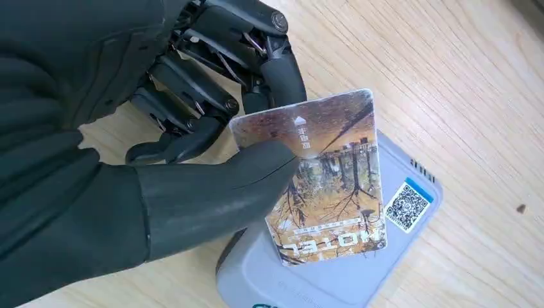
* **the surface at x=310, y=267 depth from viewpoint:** 16.1 cm
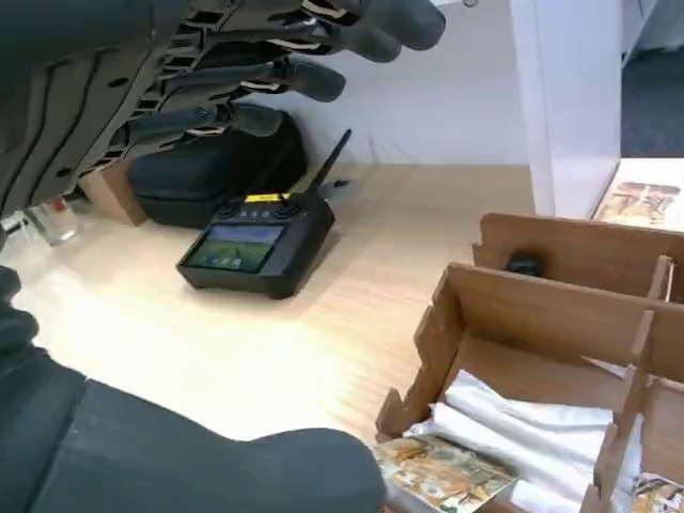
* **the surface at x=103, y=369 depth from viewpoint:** 48.1 cm
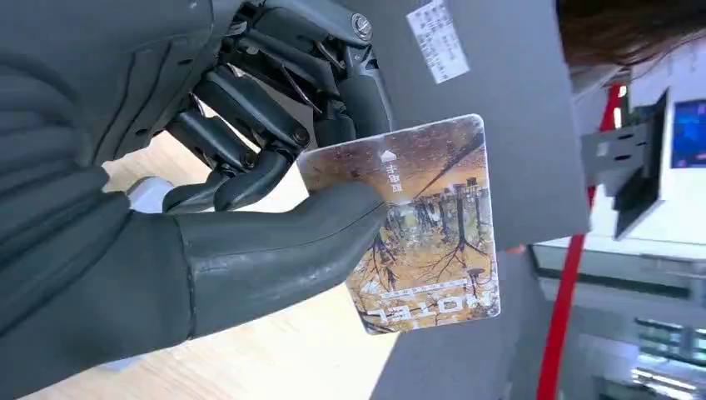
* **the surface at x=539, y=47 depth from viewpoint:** 25.9 cm
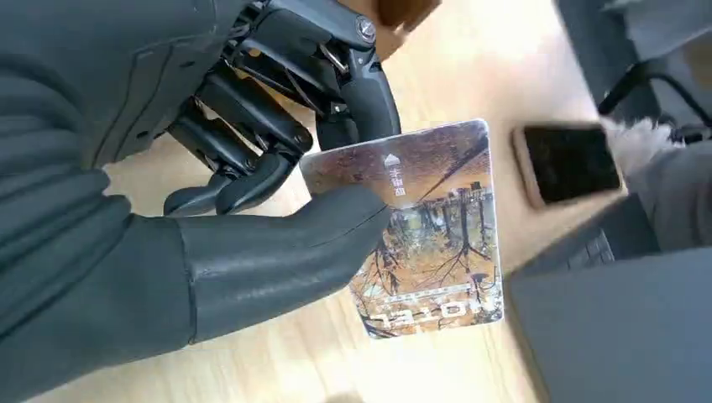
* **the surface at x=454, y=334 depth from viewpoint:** 26.6 cm
